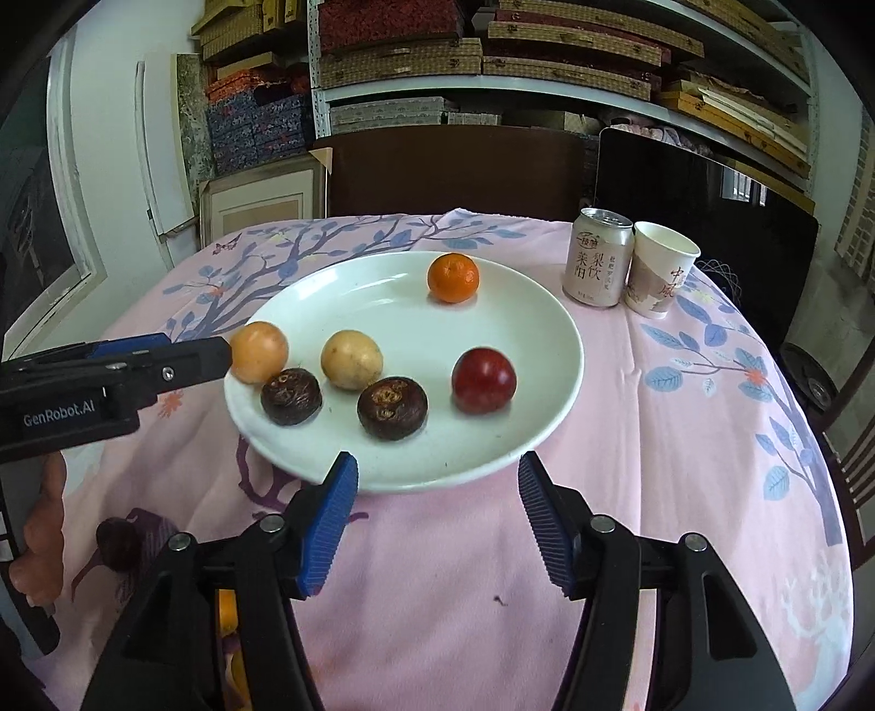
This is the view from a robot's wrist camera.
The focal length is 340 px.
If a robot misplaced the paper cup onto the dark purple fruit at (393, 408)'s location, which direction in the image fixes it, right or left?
right
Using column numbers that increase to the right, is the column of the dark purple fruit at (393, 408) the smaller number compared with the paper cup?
yes
